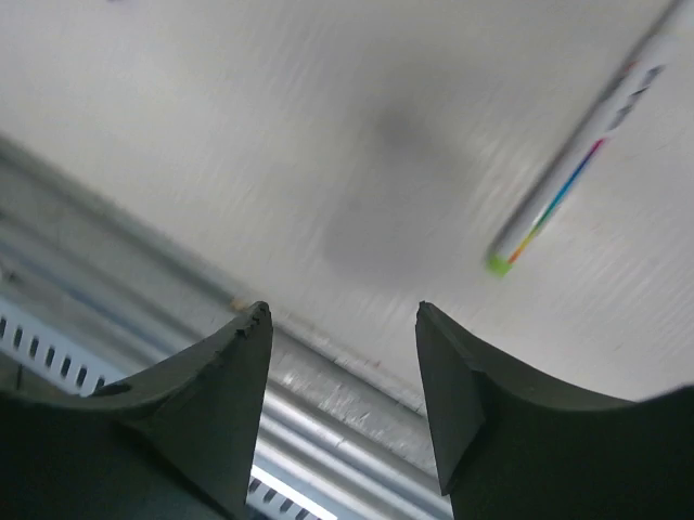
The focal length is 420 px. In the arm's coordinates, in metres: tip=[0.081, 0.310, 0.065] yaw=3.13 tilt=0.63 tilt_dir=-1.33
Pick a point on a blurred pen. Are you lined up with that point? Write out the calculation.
Blurred pen: at (575, 163)
Where the gripper would land if lowered vertically: (364, 273)
Error right in the image ≈ 0.084 m
Error up in the image ≈ 0.051 m
Image right, in the arm's axes = (cos(yaw), sin(yaw)) = (cos(3.13), sin(3.13)) = (-1.000, 0.012)
Image up, in the arm's axes = (-sin(yaw), cos(yaw)) = (-0.012, -1.000)
Move = error right · image right + error up · image up = 0.084 · (-1.000, 0.012) + 0.051 · (-0.012, -1.000) = (-0.085, -0.050) m
Goal = tip + move = (0.081, 0.310) + (-0.085, -0.050) = (-0.004, 0.260) m
Distance to move = √((-0.085)² + (-0.050)²) = 0.099 m
Lined up (within 0.02 m)? 0.099 ≥ 0.02, so no
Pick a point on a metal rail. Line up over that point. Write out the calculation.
Metal rail: at (325, 401)
Where the gripper would land if lowered vertically: (364, 273)
Error right in the image ≈ -0.019 m
Error up in the image ≈ -0.072 m
Image right, in the arm's axes = (cos(yaw), sin(yaw)) = (cos(3.13), sin(3.13)) = (-1.000, 0.012)
Image up, in the arm's axes = (-sin(yaw), cos(yaw)) = (-0.012, -1.000)
Move = error right · image right + error up · image up = -0.019 · (-1.000, 0.012) + (-0.072) · (-0.012, -1.000) = (0.020, 0.072) m
Goal = tip + move = (0.081, 0.310) + (0.020, 0.072) = (0.101, 0.382) m
Distance to move = √(0.020² + 0.072²) = 0.075 m
Lined up to begin with (within 0.02 m)? 0.075 ≥ 0.02, so no
